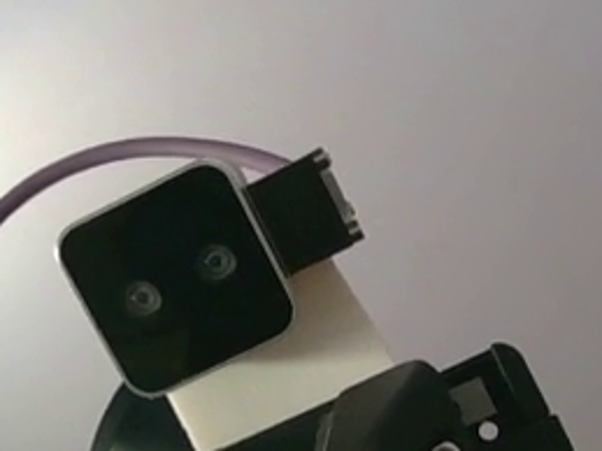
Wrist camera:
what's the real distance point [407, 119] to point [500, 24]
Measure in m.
0.088 m

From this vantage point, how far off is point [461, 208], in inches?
25.1 in

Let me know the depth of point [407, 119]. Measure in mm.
639 mm

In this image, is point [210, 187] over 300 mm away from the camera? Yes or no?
No

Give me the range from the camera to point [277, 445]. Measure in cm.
17.3 cm

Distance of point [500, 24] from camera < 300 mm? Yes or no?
No

